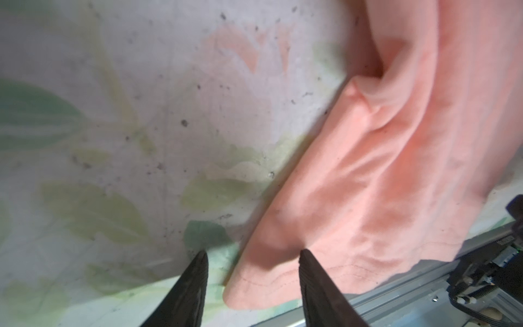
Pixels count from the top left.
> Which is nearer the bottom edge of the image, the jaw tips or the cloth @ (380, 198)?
the jaw tips
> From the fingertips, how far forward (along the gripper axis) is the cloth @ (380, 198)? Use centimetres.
2.0
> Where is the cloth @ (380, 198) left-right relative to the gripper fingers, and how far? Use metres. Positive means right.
0.071
